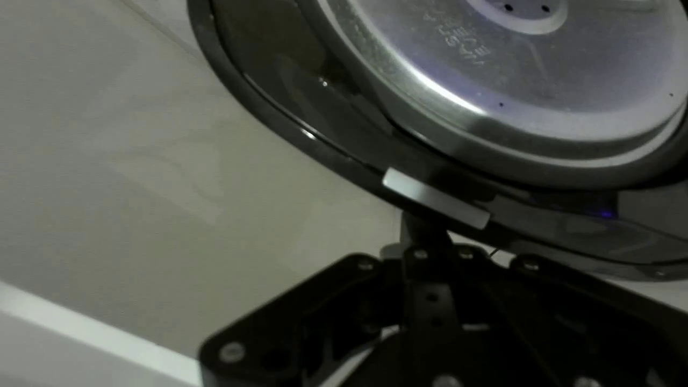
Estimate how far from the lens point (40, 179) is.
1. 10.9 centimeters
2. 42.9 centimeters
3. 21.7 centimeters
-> 2. 42.9 centimeters
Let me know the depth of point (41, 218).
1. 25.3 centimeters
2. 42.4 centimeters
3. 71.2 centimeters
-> 2. 42.4 centimeters
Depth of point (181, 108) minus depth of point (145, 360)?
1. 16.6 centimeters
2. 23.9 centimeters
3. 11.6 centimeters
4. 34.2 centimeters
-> 4. 34.2 centimeters
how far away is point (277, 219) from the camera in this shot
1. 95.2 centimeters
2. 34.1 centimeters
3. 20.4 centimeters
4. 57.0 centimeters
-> 4. 57.0 centimeters
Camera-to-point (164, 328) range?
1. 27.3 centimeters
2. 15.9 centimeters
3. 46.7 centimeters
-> 3. 46.7 centimeters
